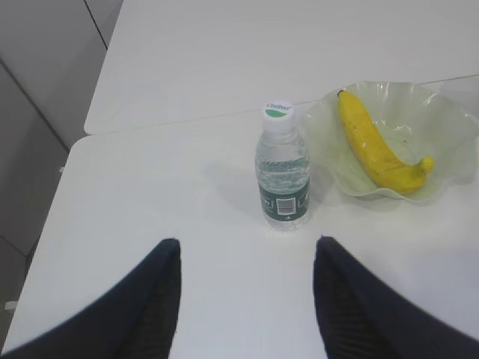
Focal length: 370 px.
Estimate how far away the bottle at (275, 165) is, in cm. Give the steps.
Actual size ≈ 5.4 cm
Endpoints: (256, 168), (307, 162)
Size in the image = √((307 − 256)² + (168 − 162)²) = 51 px
Distance from the camera = focal length × actual size / size in the image = 370 × 5.4 / 51 = 39.2 cm
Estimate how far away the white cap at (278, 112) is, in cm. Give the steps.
Actual size ≈ 3.0 cm
Endpoints: (278, 100), (278, 133)
Size in the image = 133 − 100 = 33 px
Distance from the camera = focal length × actual size / size in the image = 370 × 3.0 / 33 = 33.6 cm
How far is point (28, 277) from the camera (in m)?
0.467
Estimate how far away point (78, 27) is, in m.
1.097
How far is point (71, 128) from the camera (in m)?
1.388
